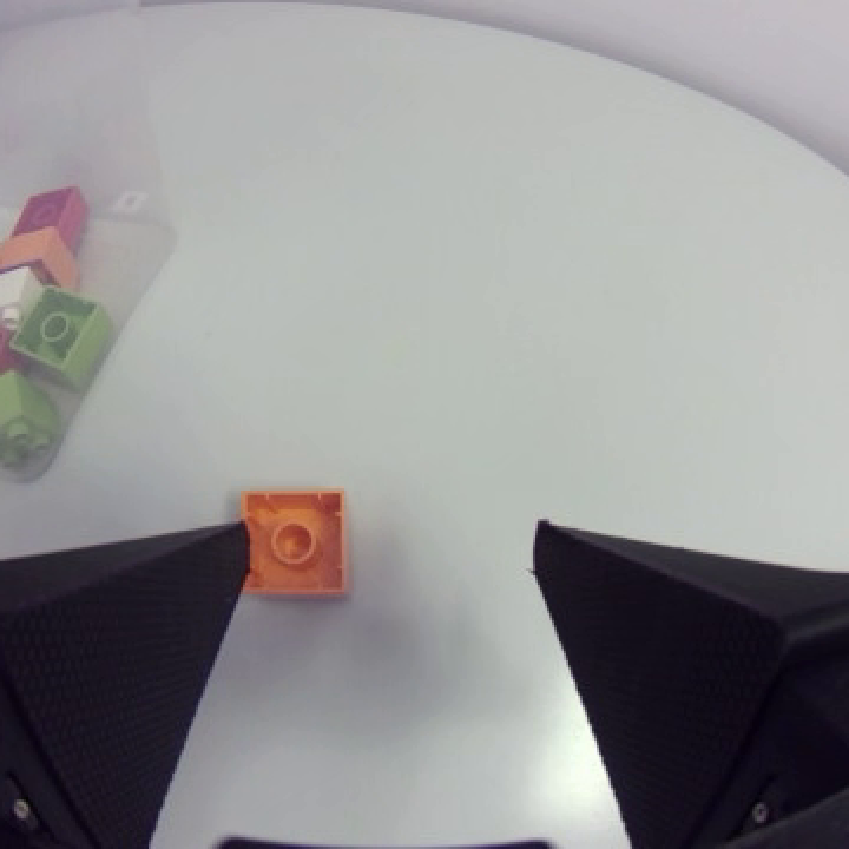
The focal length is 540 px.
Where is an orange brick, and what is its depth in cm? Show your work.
Location: (295, 517)
Edges: (294, 491), (294, 595)
Size in pixels = 595 − 491 = 104 px
Real size ≈ 3.2 cm
Depth = focal length × real size / size in pixels = 540 × 3.2 / 104 = 16.6 cm
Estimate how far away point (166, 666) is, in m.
0.07
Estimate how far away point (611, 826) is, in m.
0.13
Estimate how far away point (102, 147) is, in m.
0.15
